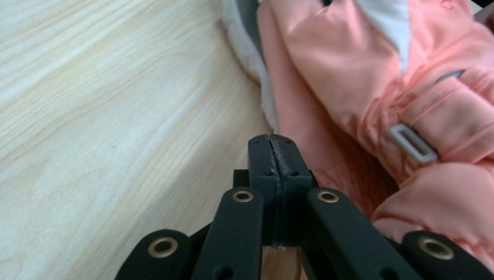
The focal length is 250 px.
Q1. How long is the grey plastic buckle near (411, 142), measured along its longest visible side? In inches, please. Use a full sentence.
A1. The estimate for the length of the grey plastic buckle near (411, 142) is 0.7 inches.

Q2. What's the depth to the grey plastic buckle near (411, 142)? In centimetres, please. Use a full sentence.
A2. Seen from the camera, the grey plastic buckle near (411, 142) lies at a depth of 9.8 centimetres.

